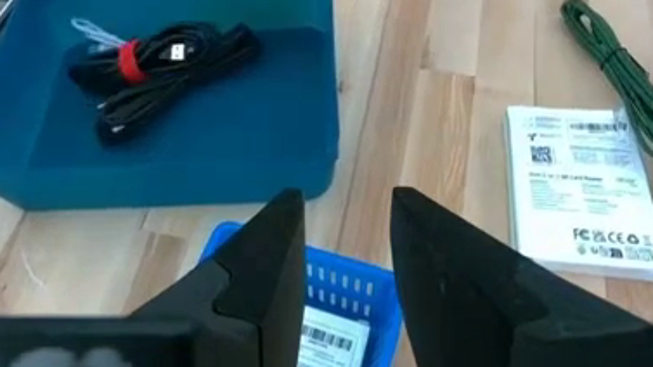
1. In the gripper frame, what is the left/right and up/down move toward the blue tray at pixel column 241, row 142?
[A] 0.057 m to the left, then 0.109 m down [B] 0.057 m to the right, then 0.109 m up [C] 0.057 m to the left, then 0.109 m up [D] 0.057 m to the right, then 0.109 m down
[A]
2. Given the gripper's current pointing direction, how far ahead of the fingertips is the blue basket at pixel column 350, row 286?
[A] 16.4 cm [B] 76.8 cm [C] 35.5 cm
[A]
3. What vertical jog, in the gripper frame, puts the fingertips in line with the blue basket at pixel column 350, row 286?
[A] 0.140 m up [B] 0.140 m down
[B]
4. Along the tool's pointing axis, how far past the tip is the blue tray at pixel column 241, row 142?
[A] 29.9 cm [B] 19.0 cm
[A]
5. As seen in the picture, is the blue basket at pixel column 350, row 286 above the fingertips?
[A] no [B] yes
[A]
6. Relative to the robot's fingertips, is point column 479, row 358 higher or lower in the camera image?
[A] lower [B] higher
[A]
